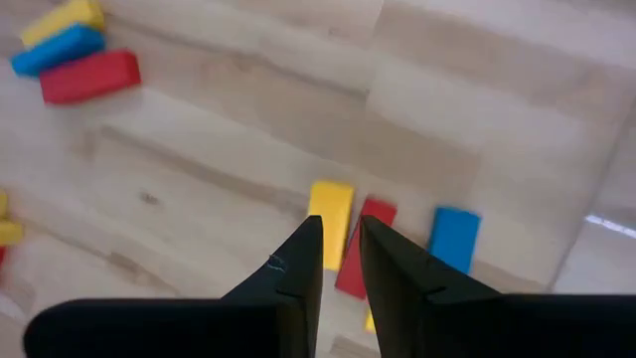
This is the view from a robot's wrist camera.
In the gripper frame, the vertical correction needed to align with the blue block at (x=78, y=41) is 0.068 metres up.
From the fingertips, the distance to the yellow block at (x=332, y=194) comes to 0.121 metres.
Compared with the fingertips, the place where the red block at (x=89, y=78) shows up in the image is higher.
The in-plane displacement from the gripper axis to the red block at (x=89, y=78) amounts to 0.209 metres left and 0.038 metres up.
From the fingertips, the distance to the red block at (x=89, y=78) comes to 0.289 metres.
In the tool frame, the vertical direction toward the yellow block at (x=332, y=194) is down.
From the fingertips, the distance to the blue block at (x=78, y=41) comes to 0.299 metres.
